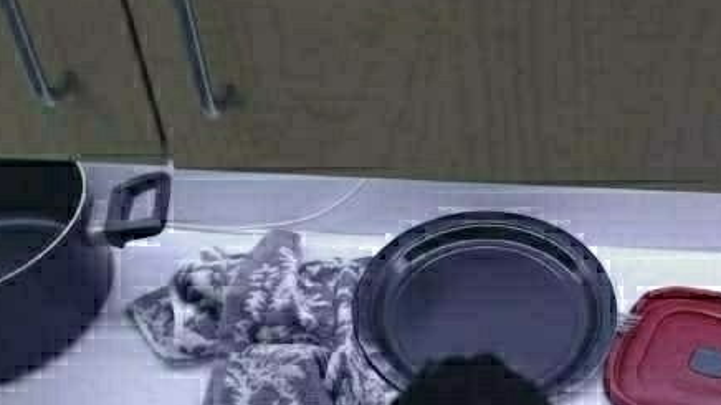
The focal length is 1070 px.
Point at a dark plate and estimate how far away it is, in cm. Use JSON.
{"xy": [485, 301], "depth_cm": 88.1}
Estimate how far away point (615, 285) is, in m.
0.91
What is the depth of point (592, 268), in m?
0.89
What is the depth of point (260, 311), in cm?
83.2
